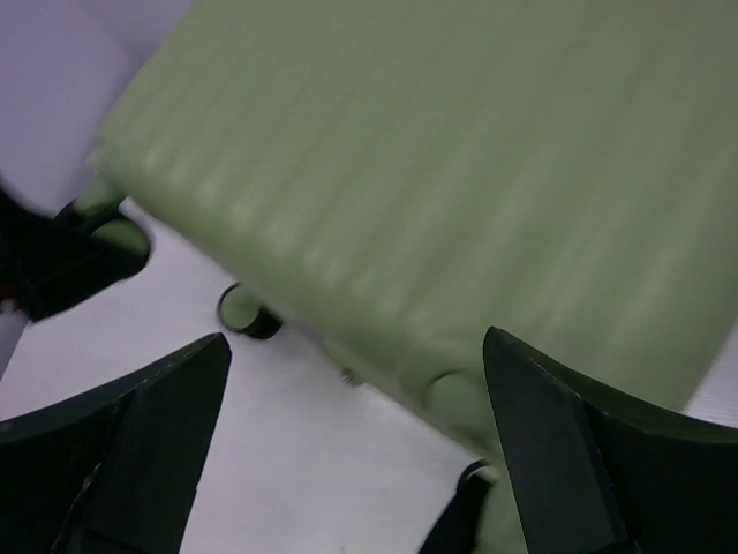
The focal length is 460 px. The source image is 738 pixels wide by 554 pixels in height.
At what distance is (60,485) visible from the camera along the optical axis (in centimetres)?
7.1

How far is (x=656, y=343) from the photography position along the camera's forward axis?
0.506 feet

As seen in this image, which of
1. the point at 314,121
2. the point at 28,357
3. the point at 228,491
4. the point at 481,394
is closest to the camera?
the point at 481,394

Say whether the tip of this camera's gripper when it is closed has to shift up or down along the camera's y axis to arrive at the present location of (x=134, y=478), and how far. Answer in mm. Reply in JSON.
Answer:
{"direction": "down", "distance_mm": 22}

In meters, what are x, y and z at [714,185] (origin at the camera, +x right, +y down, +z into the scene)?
(0.126, -0.031, 0.167)

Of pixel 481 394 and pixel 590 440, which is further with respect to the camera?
pixel 481 394

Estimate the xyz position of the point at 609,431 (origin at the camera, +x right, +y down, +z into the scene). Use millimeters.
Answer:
(39, 25, 73)

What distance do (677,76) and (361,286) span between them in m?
0.152

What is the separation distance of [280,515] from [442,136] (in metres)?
0.359

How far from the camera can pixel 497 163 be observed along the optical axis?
19.4 centimetres

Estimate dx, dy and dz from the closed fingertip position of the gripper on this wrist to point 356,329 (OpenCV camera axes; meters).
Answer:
(0.002, 0.004, 0.042)

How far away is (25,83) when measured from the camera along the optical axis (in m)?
0.711

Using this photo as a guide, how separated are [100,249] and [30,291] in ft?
0.164

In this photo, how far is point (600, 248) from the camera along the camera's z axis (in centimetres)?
17.0

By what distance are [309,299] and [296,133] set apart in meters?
0.089

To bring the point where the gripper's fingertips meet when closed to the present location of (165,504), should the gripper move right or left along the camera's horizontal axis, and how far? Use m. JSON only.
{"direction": "left", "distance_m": 0.041}

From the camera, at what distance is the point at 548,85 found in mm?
199

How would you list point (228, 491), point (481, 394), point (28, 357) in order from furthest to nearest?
point (28, 357) > point (228, 491) > point (481, 394)

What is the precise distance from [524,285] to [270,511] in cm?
35.0

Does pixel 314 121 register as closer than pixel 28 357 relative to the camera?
Yes

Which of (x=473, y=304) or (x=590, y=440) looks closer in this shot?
(x=590, y=440)

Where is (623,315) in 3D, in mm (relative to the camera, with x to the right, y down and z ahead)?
(89, 15, 159)

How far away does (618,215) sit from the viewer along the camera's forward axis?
0.564 ft

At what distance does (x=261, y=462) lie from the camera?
0.438 m

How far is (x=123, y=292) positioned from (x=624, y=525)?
0.649 metres

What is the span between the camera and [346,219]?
8.13 inches

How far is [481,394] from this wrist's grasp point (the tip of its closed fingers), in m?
0.053
